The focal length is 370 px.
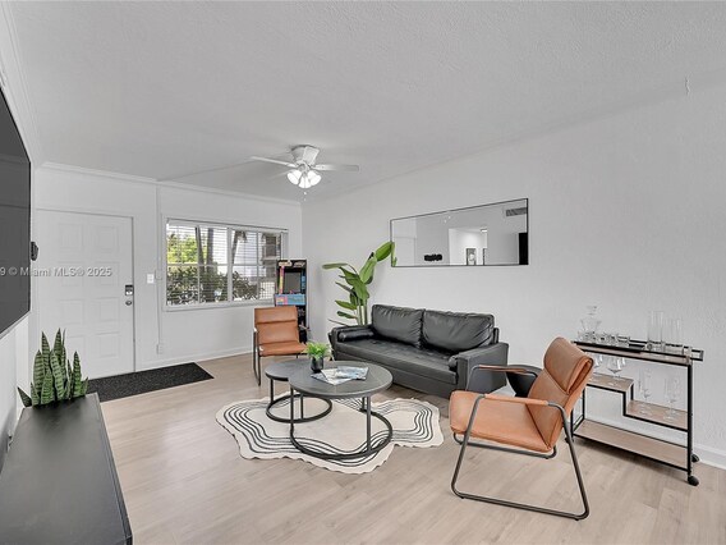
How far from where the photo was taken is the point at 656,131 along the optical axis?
2.72m

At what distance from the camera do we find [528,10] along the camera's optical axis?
179 centimetres

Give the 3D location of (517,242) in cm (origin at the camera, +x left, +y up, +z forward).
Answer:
(-148, 29, 357)

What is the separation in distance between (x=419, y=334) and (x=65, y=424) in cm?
314

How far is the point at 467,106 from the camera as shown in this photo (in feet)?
9.17

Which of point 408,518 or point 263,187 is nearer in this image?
point 408,518

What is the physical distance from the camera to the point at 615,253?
2927 millimetres

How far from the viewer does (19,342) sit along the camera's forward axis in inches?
113

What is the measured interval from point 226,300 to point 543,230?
4448 millimetres

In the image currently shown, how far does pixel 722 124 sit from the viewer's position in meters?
2.46

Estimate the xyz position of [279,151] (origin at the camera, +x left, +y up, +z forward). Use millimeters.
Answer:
(848, 1217, 3674)

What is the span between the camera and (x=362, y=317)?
518cm

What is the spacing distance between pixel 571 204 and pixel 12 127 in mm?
3631

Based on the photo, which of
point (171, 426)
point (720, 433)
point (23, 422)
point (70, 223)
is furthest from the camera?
point (70, 223)

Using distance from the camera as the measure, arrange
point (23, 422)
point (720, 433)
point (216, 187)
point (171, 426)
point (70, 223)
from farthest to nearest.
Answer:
point (216, 187)
point (70, 223)
point (171, 426)
point (720, 433)
point (23, 422)

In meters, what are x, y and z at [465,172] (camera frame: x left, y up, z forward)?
(-1.10, 1.08, 3.96)

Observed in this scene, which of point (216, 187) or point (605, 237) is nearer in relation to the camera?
point (605, 237)

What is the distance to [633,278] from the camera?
112 inches

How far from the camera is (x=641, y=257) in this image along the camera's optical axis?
2802mm

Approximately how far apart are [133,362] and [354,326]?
2.89 meters

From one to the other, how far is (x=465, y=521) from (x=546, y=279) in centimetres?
220

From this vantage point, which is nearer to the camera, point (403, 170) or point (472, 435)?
point (472, 435)

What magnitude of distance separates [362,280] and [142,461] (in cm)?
305
